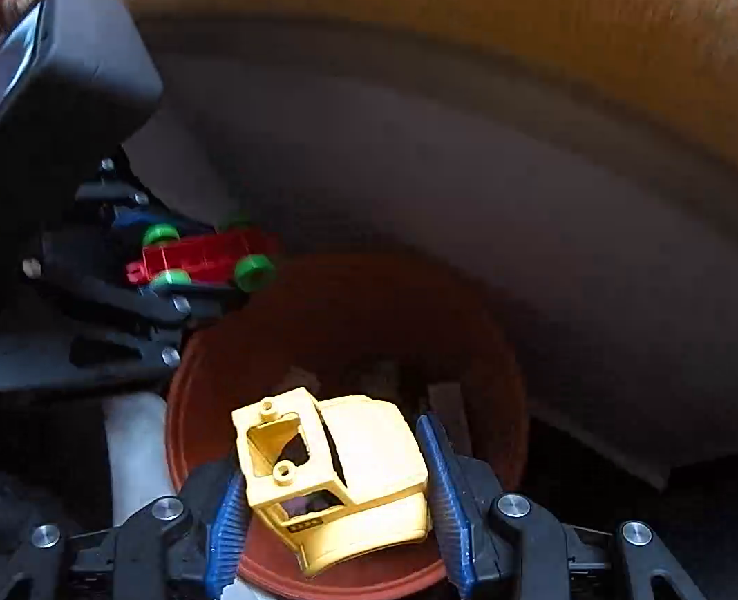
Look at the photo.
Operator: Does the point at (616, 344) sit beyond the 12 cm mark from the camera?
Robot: yes
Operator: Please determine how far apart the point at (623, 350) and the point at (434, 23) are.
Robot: I'd say 19.6 cm.
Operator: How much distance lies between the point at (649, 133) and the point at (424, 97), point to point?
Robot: Looks like 8.0 cm.
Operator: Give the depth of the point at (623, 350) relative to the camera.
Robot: It's roughly 20.9 cm from the lens.
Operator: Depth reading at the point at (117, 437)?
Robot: Roughly 25.8 cm from the viewpoint.
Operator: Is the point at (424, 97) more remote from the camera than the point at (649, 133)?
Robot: yes
